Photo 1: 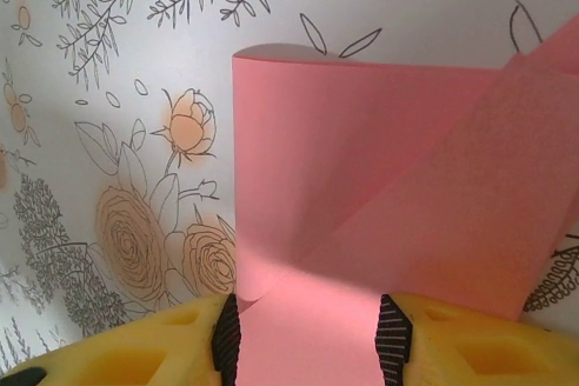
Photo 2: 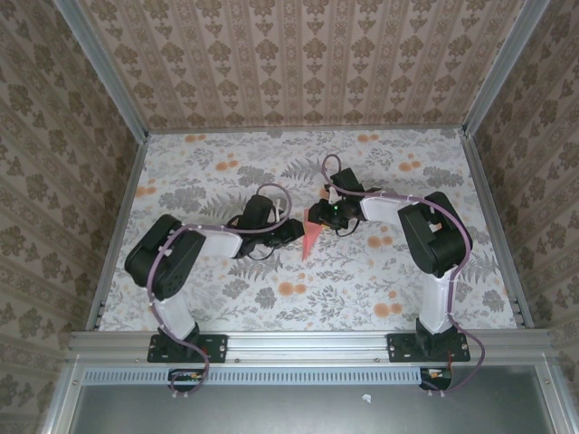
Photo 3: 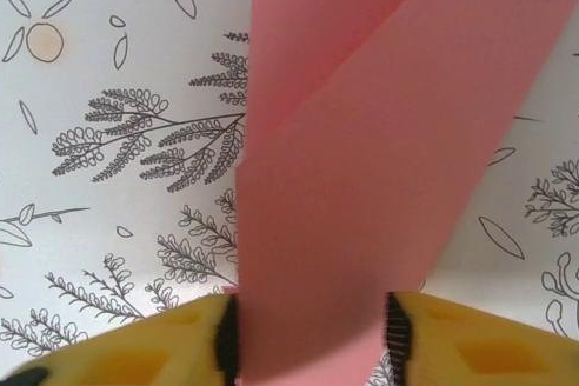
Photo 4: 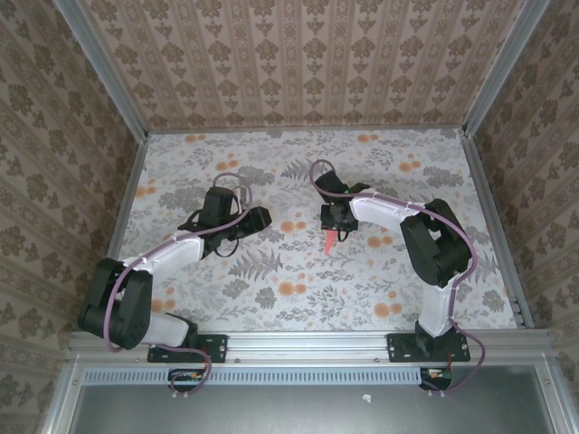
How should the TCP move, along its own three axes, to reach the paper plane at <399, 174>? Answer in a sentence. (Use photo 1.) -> Seen from the gripper's frame, the fingertips reach the paper plane at <399, 174> by moving 0.6 inches right, 1.2 inches up and 0.1 inches forward.
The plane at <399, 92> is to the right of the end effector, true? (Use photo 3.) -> yes
